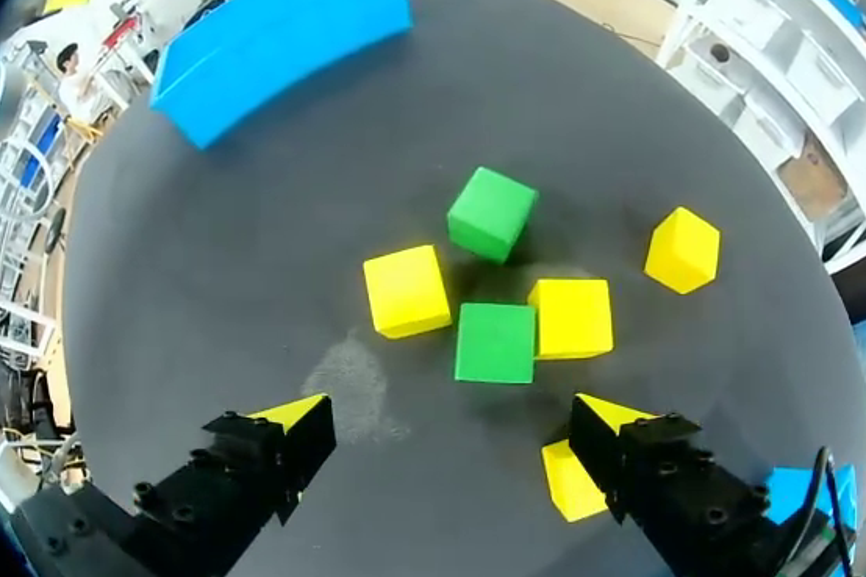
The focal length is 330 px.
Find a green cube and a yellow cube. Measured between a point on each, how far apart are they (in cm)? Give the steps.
Green cube: pixel (490, 213), depth ≈ 13.8 cm
Yellow cube: pixel (407, 291), depth ≈ 12.8 cm
Difference across the image ≈ 4.7 cm
Depth difference = 13.8 - 12.8 = 1.0 cm
Distance = √(difference across the image² + depth difference²) = √(4.7² + 1.0²) = 4.8 cm
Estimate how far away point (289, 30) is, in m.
0.16
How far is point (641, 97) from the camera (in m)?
0.19
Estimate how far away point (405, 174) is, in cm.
17.6
